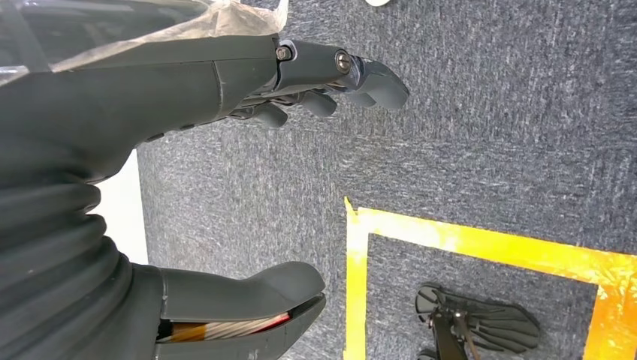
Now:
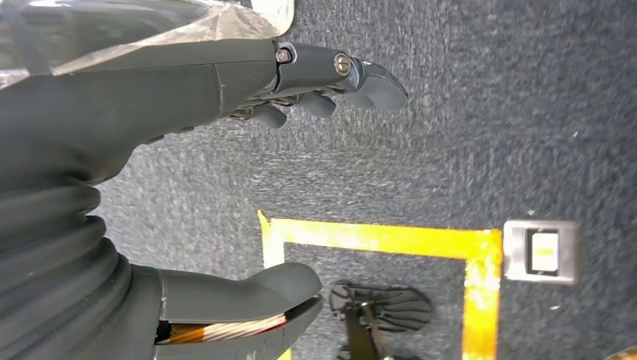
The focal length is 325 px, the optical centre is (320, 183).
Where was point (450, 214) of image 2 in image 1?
[582, 228]
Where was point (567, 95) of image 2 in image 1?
out of view
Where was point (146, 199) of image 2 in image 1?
[234, 174]
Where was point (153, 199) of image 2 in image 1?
[240, 174]
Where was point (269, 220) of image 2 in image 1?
[355, 208]
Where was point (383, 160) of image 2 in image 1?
[499, 155]
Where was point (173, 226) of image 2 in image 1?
[257, 202]
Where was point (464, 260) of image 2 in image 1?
[594, 286]
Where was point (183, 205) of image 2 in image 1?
[268, 182]
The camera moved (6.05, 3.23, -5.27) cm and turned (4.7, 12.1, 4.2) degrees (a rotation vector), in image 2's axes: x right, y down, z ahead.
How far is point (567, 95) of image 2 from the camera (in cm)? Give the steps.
In image 1: out of view, so can't triangulate
Depth by eye ≈ 57.6 cm
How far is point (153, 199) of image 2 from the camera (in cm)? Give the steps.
In image 1: (240, 174)
Lens distortion: small
With the camera's turn undone = (240, 174) rotated by (-4.7, -12.1, -4.2) degrees = (162, 210)
Shift in y = 210 - 199 = 11 px
Pixels from centre = 210 - 183 = 27 px
Depth = (focal length × move down - pixels from centre × move ahead) / shift = (325 × 3.23 - 27 × (-5.27)) / 11 = (1049.75 - (-142.29)) / 11 = 1192.04 / 11 = 108.4 cm
